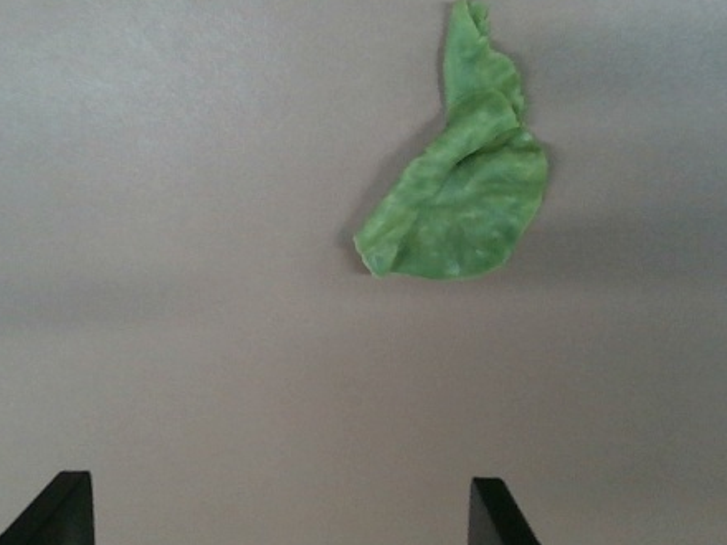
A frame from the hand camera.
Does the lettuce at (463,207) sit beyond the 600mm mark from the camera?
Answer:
No.
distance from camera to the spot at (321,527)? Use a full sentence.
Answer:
The distance between the lens and the spot at (321,527) is 417mm.
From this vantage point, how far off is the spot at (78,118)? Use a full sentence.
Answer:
In this image, the depth of the spot at (78,118) is roughly 338mm.
